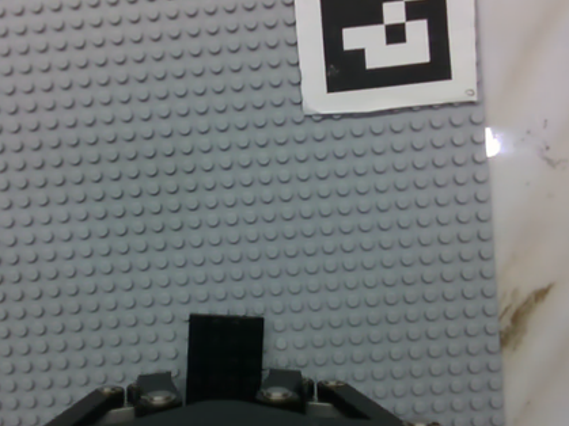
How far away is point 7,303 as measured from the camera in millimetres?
256

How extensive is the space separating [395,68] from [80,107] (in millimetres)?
131

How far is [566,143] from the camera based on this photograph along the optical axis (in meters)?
0.264

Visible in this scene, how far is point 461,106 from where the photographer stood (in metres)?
0.259

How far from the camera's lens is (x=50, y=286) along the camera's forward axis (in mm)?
255

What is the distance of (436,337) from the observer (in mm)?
267

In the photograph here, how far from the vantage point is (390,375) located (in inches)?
10.53

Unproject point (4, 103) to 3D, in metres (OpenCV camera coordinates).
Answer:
(-0.117, -0.046, 0.249)

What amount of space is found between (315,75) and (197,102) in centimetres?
5.0

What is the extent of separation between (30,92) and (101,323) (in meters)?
0.102

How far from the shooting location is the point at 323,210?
0.260 meters

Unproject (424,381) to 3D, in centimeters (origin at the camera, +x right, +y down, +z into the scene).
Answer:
(5.9, 7.2, 26.8)

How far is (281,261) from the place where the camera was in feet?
0.855
